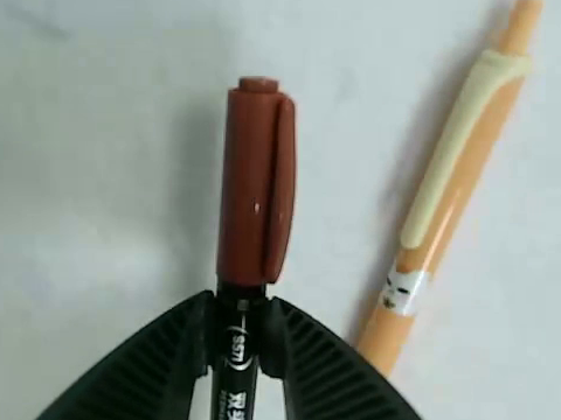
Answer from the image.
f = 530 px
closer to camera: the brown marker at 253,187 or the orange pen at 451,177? brown marker
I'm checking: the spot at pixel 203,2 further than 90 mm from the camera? yes
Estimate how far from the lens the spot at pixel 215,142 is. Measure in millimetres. 140
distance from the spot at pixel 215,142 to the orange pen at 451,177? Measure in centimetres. 6.5
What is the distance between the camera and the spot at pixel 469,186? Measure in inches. 5.9
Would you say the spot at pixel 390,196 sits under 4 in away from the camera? no
